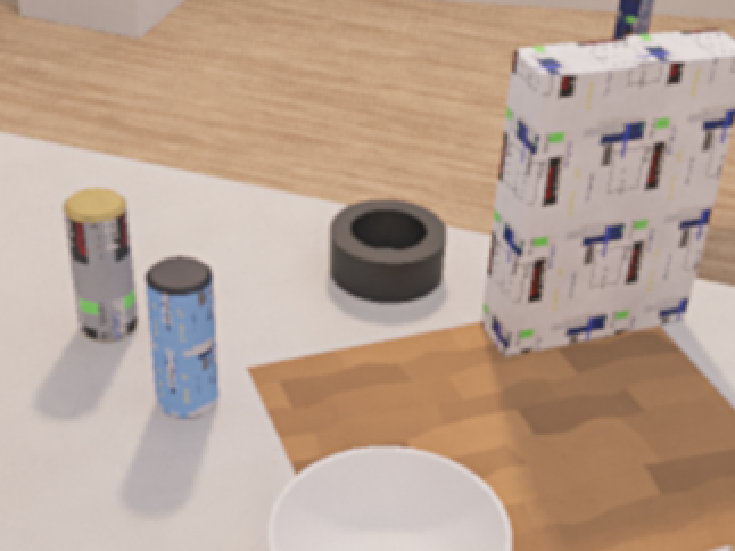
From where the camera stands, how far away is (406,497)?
91.7cm

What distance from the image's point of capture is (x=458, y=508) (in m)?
0.900

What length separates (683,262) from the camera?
3.647ft

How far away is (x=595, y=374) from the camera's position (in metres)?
1.083

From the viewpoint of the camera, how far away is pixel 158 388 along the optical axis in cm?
100.3

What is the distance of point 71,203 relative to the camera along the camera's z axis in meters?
1.032

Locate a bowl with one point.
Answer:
(390,538)

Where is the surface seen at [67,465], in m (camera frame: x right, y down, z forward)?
(-0.238, 0.151, 0.963)

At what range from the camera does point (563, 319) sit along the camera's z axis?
1098mm

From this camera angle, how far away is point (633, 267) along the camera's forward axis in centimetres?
109.2

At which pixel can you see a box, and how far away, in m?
(608, 185), 1.026 m

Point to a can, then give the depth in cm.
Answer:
(183, 335), 96.0 cm

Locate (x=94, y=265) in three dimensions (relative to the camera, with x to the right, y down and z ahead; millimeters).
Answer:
(-232, -8, 1042)
